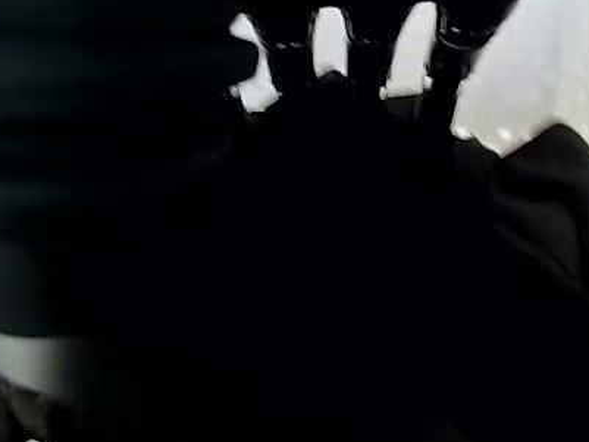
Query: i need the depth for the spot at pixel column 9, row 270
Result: 5.3 cm.
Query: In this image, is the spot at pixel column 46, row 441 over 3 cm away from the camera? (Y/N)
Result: Y.
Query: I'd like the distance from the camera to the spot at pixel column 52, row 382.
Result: 5.7 cm.
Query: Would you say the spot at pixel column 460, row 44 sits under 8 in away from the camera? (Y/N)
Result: Y.
